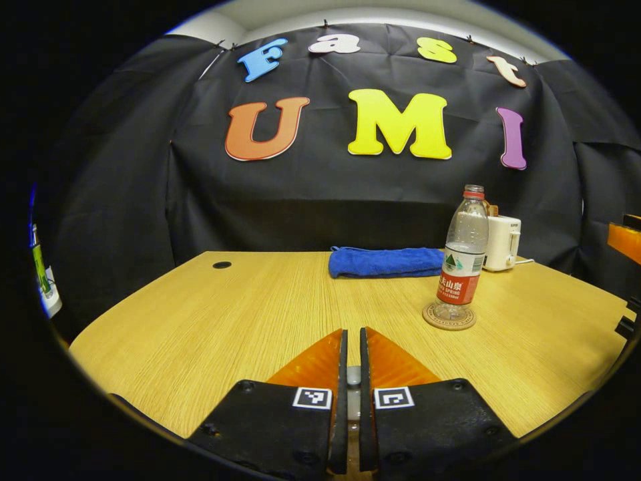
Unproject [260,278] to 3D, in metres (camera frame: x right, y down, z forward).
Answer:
(-0.137, 0.096, 0.462)

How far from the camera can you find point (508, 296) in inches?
11.44

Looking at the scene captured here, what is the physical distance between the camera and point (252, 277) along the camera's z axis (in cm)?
46.8

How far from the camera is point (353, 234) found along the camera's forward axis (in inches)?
25.84

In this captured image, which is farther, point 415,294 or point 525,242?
point 525,242

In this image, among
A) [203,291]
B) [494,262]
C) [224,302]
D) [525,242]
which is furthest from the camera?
[525,242]

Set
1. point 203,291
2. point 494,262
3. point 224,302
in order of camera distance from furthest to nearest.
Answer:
point 494,262 > point 203,291 > point 224,302

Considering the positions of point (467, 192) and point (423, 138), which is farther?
point (423, 138)

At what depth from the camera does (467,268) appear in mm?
232

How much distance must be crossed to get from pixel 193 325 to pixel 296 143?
63.1 cm

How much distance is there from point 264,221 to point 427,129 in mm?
638

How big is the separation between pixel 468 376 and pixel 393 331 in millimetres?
128

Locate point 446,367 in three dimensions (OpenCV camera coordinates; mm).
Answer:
(131, 162, 166)

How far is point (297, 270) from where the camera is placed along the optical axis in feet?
1.699

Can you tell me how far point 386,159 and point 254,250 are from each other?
54.5 centimetres

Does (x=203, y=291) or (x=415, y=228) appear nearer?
(x=203, y=291)

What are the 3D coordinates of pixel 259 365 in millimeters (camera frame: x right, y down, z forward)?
(-76, 157, 196)

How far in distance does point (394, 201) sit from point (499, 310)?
0.458 m

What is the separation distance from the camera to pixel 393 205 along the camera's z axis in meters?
0.613

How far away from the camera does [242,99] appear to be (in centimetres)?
64.8

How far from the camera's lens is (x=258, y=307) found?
33.4 centimetres

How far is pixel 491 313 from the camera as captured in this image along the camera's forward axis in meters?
0.251

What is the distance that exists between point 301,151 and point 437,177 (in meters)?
0.447
